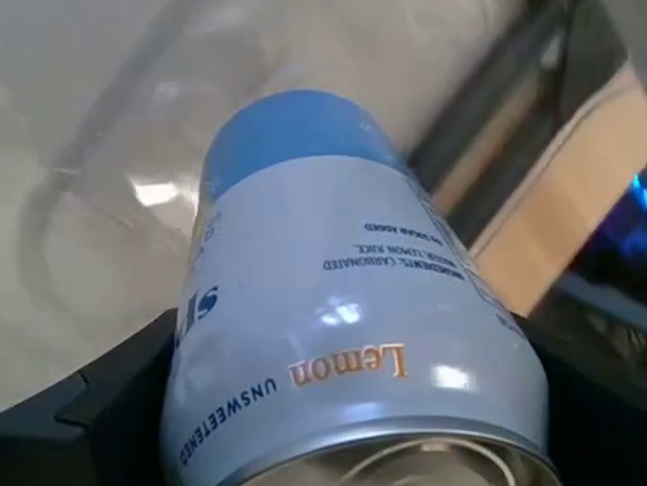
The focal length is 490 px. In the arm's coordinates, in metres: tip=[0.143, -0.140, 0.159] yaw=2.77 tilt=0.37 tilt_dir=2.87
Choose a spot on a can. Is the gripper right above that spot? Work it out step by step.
Can: at (355, 392)
Where the gripper would land: (341, 329)
Error right in the image: about -0.019 m (measured in the arm's xy plane; from this camera angle, the point appears right of the landing spot)
Error up in the image: about 0.016 m (measured in the arm's xy plane; from this camera angle, the point appears below the landing spot)
Image right, in the arm's axes = (cos(yaw), sin(yaw)) = (cos(2.77), sin(2.77)) = (-0.932, 0.363)
Image up, in the arm's axes = (-sin(yaw), cos(yaw)) = (-0.363, -0.932)
Move = error right * image right + error up * image up = -0.019 * (-0.932, 0.363) + 0.016 * (-0.363, -0.932) = (0.012, -0.022) m
Target = tip + move = (0.143, -0.140) + (0.012, -0.022) = (0.155, -0.162) m
Length of the move = sqrt(0.012^2 + (-0.022)^2) = 0.025 m
Lined up (within 0.02 m)? 0.025 >= 0.02, so no
